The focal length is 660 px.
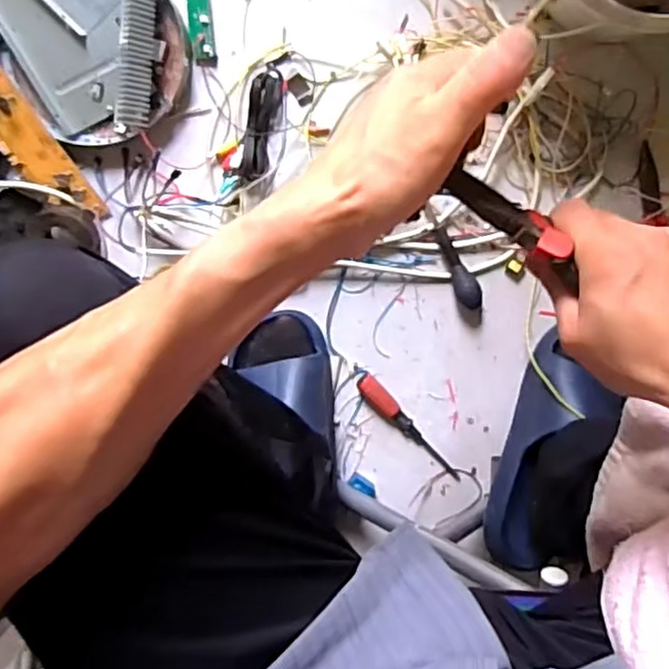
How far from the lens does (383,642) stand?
433mm

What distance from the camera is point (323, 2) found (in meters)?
0.698

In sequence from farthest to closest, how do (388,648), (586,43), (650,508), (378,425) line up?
(378,425), (586,43), (650,508), (388,648)

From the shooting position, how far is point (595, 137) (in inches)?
27.00

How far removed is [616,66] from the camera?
0.681 m

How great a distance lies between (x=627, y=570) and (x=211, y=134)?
23.21 inches

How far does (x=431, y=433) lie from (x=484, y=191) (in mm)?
491

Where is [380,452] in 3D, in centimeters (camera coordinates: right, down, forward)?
(5.9, 13.4, 80.3)

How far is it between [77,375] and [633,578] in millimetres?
351

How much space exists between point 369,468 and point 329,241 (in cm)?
53.9

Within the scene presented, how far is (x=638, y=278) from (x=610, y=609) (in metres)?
0.235

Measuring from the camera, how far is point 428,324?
2.540ft

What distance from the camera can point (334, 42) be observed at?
2.312ft

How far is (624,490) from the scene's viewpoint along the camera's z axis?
0.521 metres

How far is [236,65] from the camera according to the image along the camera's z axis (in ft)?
2.372

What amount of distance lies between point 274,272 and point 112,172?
515 mm

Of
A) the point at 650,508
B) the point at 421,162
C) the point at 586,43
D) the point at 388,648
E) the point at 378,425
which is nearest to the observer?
the point at 421,162

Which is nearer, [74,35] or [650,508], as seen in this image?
[650,508]

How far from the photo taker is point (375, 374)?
0.784 m

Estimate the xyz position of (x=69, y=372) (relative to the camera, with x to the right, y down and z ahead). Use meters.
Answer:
(-0.111, 0.014, 0.307)

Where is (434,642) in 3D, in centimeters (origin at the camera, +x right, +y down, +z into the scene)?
(6.2, 17.7, 41.0)

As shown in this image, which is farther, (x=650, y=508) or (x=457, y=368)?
(x=457, y=368)

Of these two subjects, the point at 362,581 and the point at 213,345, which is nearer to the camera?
the point at 213,345
